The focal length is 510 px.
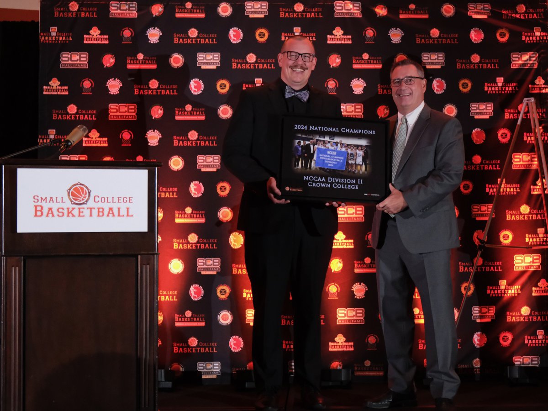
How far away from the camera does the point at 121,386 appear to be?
2.34 metres

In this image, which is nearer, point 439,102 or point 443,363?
point 443,363

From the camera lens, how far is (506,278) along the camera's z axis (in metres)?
3.79

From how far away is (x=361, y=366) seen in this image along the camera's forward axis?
12.2 feet

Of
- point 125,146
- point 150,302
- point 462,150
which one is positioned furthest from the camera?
point 125,146

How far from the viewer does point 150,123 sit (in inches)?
149

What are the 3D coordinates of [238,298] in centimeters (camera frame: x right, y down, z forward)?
(-27, 69, 375)

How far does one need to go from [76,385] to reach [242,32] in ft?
8.78

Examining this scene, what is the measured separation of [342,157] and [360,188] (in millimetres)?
190

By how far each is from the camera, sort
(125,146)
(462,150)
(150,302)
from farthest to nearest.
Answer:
1. (125,146)
2. (462,150)
3. (150,302)

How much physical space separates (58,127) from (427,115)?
261 centimetres

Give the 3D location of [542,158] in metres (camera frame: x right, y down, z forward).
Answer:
(1.85, -0.32, 3.48)

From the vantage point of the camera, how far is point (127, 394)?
2.34m

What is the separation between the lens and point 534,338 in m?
3.76

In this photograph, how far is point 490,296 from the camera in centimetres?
378

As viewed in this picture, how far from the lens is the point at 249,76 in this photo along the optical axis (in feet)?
12.5

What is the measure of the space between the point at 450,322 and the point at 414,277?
31 cm

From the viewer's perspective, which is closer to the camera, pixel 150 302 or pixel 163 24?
pixel 150 302

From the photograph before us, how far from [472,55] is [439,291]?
1985 millimetres

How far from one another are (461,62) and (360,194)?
1.79m

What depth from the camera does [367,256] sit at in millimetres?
3779

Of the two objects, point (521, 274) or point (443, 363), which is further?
point (521, 274)

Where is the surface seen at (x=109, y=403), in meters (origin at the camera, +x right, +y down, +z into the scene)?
(-0.76, 0.91, 2.33)
